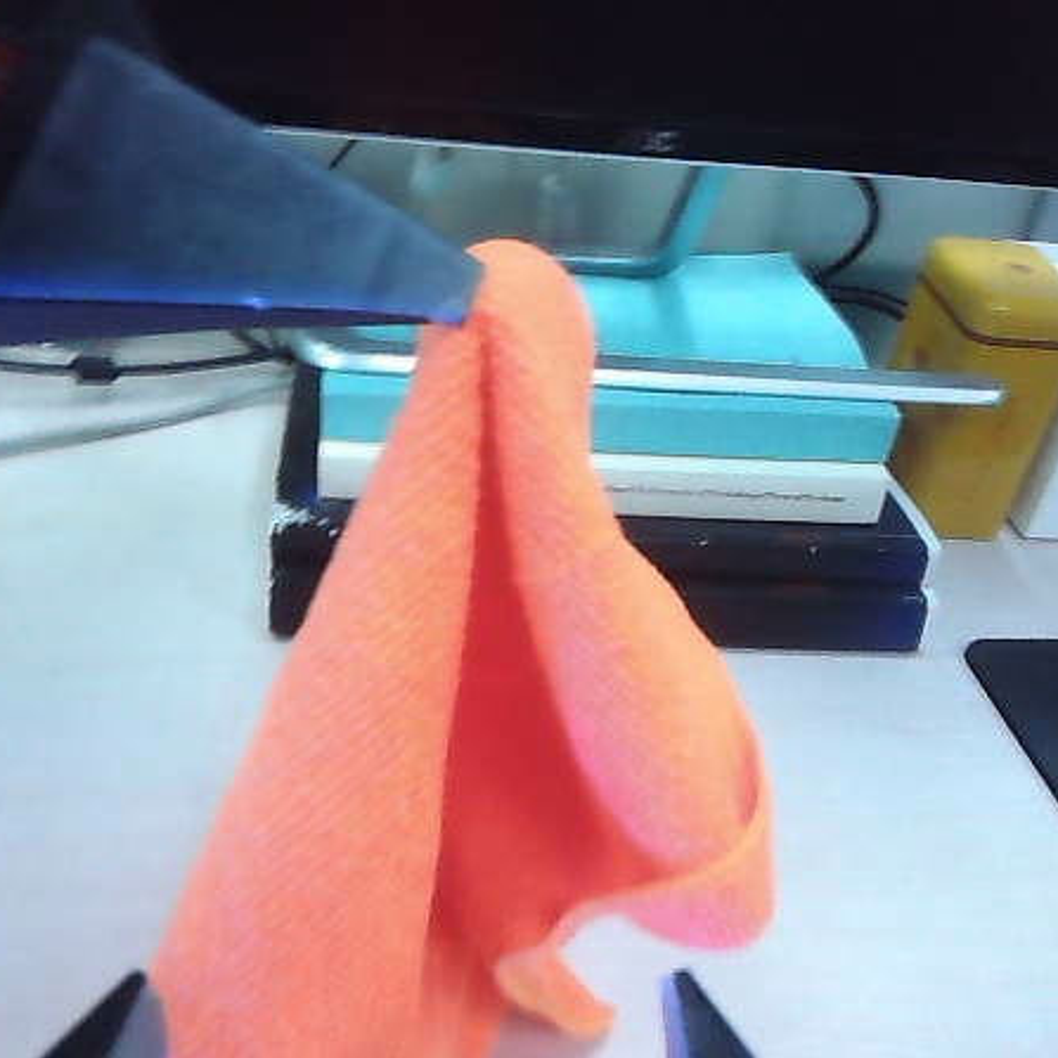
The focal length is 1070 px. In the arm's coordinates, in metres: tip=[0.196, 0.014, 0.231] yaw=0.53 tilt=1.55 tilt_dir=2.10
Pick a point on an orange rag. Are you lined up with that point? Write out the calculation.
Orange rag: at (365, 936)
Spot straight below the gripper: below the picture
Offset right in the picture ~ -0.010 m
Offset up in the picture ~ 0.042 m
Picture right, in the arm's axes = (cos(yaw), sin(yaw)) = (cos(0.53), sin(0.53)) = (0.863, 0.506)
Picture up, in the arm's axes = (-sin(yaw), cos(yaw)) = (-0.506, 0.863)
Move = offset right * picture right + offset up * picture up = -0.010 * (0.863, 0.506) + 0.042 * (-0.506, 0.863) = (-0.030, 0.031) m
Goal = tip + move = (0.196, 0.014) + (-0.030, 0.031) = (0.166, 0.045) m
Length of the move = sqrt((-0.030)**2 + 0.031**2) = 0.043 m
Lined up (within 0.02 m)? 0.043 >= 0.02, so no
